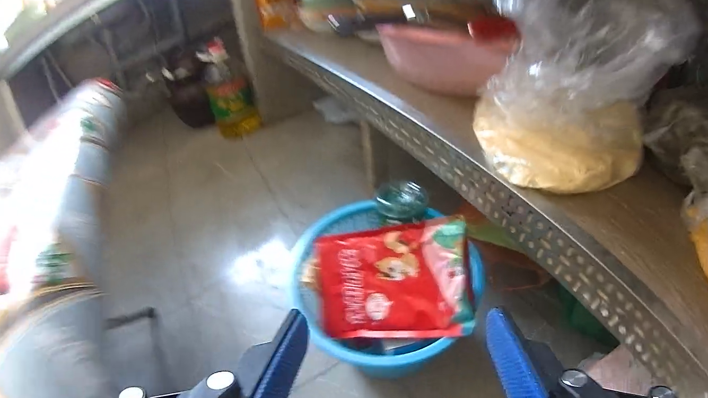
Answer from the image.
The depth of the blue plastic basket is 48.3 cm.
Of the red snack bag and the oil bottle, the one farther from the camera is the oil bottle.
The real width of the red snack bag is roughly 13.4 cm.
